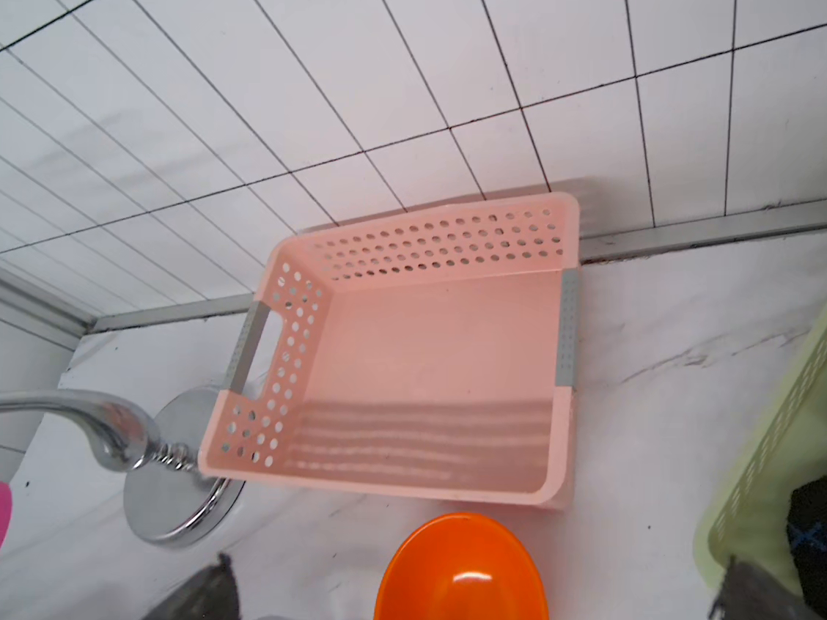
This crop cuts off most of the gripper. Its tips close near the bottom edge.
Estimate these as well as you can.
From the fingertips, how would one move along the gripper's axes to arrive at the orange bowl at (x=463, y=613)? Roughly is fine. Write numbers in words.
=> Left zero inches, down nine inches and forward six inches.
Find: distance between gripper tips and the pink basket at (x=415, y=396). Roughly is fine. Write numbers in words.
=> Fourteen inches.
